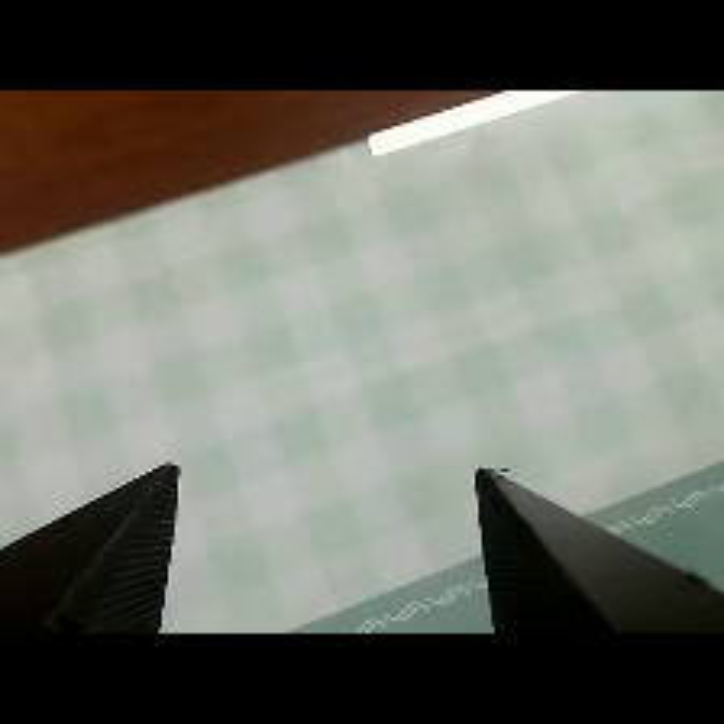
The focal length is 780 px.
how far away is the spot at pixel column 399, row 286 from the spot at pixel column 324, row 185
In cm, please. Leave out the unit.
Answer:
11.3
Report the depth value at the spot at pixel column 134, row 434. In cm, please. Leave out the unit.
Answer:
62.1
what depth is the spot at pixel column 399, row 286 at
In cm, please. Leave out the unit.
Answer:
66.1
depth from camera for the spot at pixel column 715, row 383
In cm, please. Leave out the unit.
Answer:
64.6
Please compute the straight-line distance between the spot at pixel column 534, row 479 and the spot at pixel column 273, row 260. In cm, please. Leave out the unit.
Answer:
28.3
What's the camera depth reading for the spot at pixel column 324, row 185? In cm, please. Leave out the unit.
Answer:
68.3
